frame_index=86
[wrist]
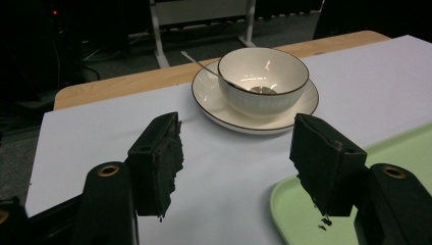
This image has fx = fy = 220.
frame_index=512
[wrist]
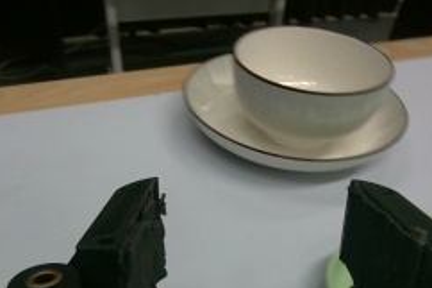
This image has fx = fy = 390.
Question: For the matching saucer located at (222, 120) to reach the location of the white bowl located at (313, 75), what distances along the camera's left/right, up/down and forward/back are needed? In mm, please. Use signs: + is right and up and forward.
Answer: (+76, +37, -4)

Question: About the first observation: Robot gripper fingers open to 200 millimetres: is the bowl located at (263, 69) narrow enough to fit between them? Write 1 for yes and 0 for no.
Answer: 1

